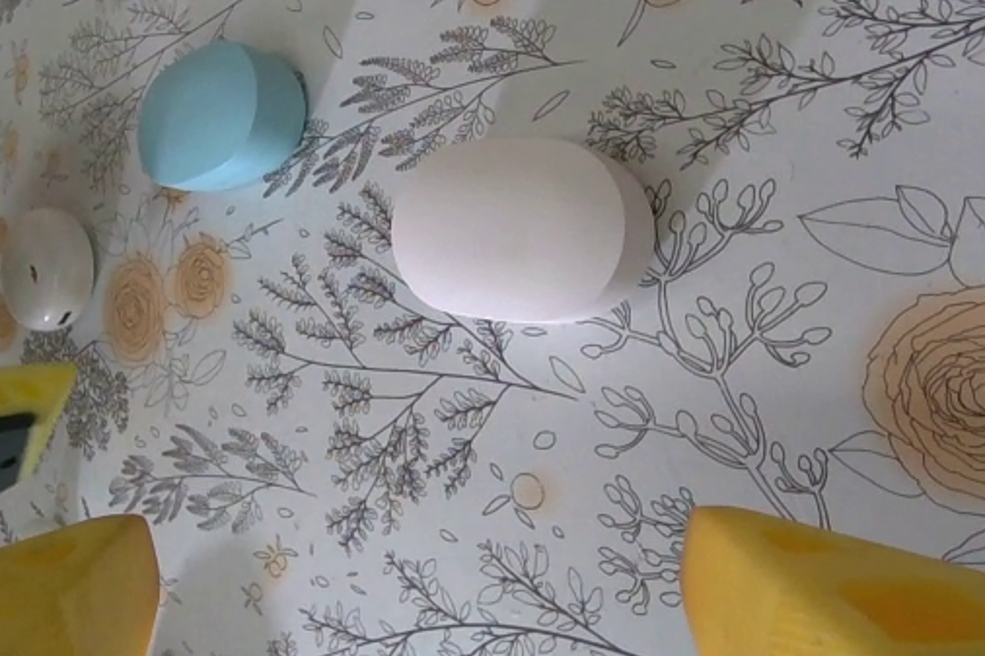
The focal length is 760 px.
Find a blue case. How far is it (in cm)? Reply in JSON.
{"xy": [220, 113], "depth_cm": 22.4}
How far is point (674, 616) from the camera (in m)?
0.164
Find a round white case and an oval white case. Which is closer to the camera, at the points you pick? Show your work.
Round white case: at (47, 267), depth ≈ 29.2 cm
Oval white case: at (524, 230), depth ≈ 16.1 cm
Compare the depths: 16.1 < 29.2
Answer: oval white case
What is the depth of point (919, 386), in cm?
13.9
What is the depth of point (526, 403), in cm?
18.8
